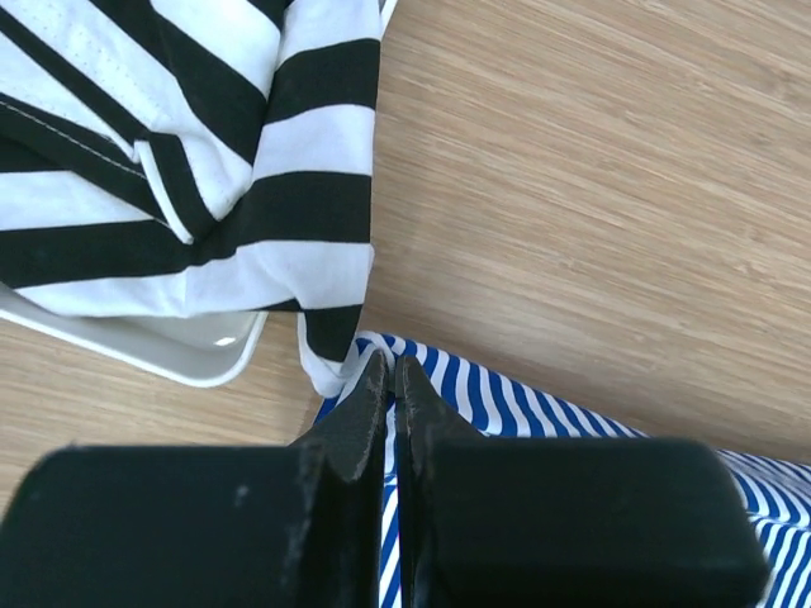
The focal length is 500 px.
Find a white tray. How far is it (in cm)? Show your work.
Location: (200, 351)
Endpoints: (31, 329), (252, 352)
Size in the image = sqrt((252 - 31)^2 + (352 - 329)^2) = 222 px
Real size ≈ 6.9 cm
Depth = focal length * real size / size in the image = 500 * 6.9 / 222 = 15.5 cm
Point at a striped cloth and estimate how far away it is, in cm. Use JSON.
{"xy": [499, 405], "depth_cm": 18.9}
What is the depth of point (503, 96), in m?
0.20
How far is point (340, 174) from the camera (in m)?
0.15
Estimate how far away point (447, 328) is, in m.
0.22
